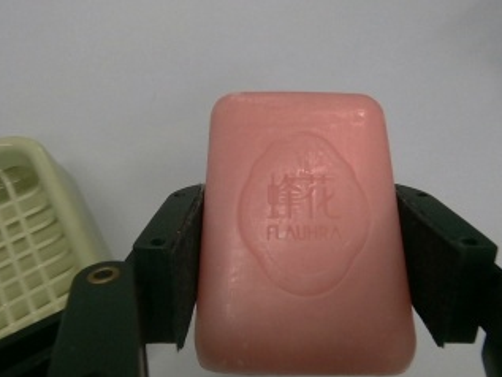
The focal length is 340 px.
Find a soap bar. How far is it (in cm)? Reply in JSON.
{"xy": [304, 303], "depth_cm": 7.4}
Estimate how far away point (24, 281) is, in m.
0.15
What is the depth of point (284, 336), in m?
0.07
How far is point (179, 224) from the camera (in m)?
0.08
